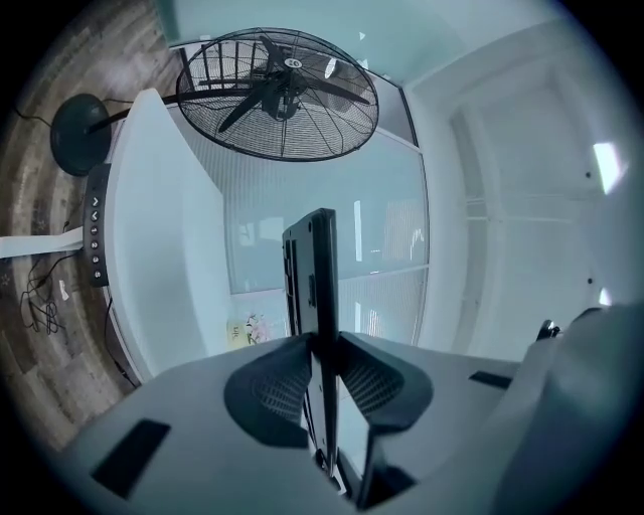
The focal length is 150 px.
Q1. Which is farther from the spot the photo was taken from, the point at [208, 265] or the point at [326, 174]?
A1. the point at [326, 174]

Q2. Which is farther from the spot the photo was taken from, the point at [215, 342] or the point at [243, 225]?
A2. the point at [243, 225]

Q3. Which is farther from the spot the photo was taken from, the point at [403, 240] or the point at [209, 200]?
A3. the point at [403, 240]

Q4. How much is the distance from the point at [403, 240] to the point at [209, 200] (centimetres)?
A4. around 120.1 cm

Q5. Camera-to-point at [187, 269] range (centimetres)?
A5. around 26.0 cm

